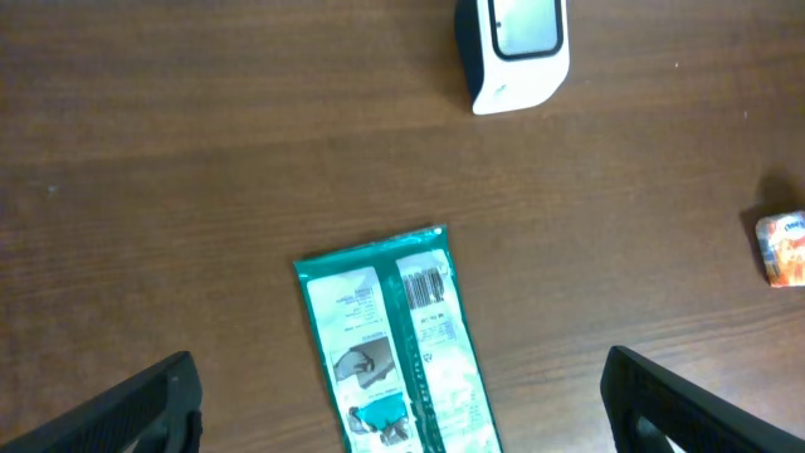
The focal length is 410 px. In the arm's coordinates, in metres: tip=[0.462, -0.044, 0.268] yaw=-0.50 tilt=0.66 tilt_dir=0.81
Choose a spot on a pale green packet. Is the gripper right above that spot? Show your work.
Pale green packet: at (393, 339)
Spot straight below the gripper: (341, 320)
Offset right in the image: about 0.044 m
Offset up in the image: about -0.014 m
Image right, in the arm's axes = (cos(yaw), sin(yaw)) = (cos(-0.50), sin(-0.50)) = (0.878, -0.479)
Image up, in the arm's axes = (-sin(yaw), cos(yaw)) = (0.479, 0.878)
Move = offset right * image right + offset up * image up = 0.044 * (0.878, -0.479) + (-0.014) * (0.479, 0.878) = (0.032, -0.033) m
New position = tip + move = (0.462, -0.044) + (0.032, -0.033) = (0.494, -0.077) m
Length of the move = sqrt(0.032^2 + (-0.033)^2) = 0.046 m
Lined up (within 0.02 m)? 0.046 >= 0.02, so no
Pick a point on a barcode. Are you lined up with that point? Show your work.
Barcode: at (423, 282)
Spot straight below the gripper: (341, 320)
Offset right in the image: about 0.072 m
Offset up in the image: about 0.035 m
Image right, in the arm's axes = (cos(yaw), sin(yaw)) = (cos(-0.50), sin(-0.50)) = (0.878, -0.479)
Image up, in the arm's axes = (-sin(yaw), cos(yaw)) = (0.479, 0.878)
Move = offset right * image right + offset up * image up = 0.072 * (0.878, -0.479) + 0.035 * (0.479, 0.878) = (0.080, -0.004) m
New position = tip + move = (0.462, -0.044) + (0.080, -0.004) = (0.542, -0.048) m
Length of the move = sqrt(0.080^2 + (-0.004)^2) = 0.080 m
Lined up (within 0.02 m)? 0.080 >= 0.02, so no
